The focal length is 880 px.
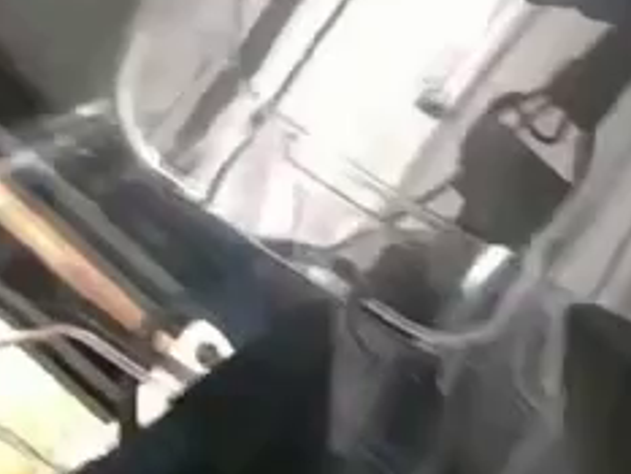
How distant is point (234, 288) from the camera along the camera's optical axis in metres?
0.305

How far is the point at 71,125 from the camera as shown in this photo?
1.027 ft

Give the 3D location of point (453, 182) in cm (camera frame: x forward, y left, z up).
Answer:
(27.2, -4.3, 1.7)

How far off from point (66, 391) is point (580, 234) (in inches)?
8.02

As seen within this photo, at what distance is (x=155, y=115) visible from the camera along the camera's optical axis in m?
0.301

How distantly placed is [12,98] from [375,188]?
138 millimetres

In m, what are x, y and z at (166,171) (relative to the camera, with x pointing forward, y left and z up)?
(0.305, 0.051, 0.023)

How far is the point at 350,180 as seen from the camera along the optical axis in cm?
28.5

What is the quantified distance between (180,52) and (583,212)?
5.50 inches

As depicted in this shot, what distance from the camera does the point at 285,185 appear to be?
29.5 cm

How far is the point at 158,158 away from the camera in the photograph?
0.999ft

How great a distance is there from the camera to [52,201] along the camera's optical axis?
31.2 centimetres

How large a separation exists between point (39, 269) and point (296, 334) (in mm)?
246

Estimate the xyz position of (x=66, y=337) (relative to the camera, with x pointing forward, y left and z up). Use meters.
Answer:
(0.331, 0.091, -0.037)

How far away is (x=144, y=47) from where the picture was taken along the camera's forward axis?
295 mm

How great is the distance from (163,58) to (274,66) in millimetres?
40

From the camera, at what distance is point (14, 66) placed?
0.317m

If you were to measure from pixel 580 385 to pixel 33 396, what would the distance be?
0.981 feet
